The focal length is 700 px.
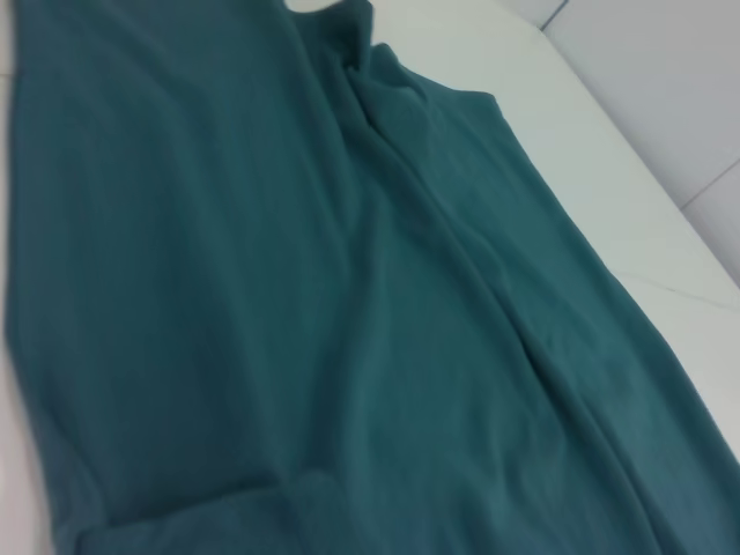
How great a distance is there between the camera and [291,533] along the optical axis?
0.230 metres

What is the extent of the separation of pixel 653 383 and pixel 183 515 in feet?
1.261

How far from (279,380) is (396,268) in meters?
0.129

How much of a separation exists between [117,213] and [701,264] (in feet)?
2.317

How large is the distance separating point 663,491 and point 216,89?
341 millimetres

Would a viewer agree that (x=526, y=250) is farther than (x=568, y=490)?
Yes

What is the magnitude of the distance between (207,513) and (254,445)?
0.031m

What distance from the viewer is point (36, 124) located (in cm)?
28.9

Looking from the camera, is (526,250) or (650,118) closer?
(526,250)

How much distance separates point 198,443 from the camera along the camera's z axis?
23.3cm

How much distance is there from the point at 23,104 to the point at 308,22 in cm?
26.8

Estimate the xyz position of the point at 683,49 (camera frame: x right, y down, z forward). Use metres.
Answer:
(0.429, -0.312, 0.949)

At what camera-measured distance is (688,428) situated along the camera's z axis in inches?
18.94

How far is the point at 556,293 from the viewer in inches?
19.37

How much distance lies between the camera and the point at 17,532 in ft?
0.622

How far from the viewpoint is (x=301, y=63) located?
473 millimetres

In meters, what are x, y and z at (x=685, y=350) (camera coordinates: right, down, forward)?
(0.266, 0.057, 0.587)

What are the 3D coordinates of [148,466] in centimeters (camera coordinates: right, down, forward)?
(-6.6, 5.7, 21.9)

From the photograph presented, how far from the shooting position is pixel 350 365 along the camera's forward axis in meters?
0.309

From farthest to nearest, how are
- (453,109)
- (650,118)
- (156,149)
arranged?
(650,118) > (453,109) > (156,149)

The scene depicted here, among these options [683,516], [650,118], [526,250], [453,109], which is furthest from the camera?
[650,118]

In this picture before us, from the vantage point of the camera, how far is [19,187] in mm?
262
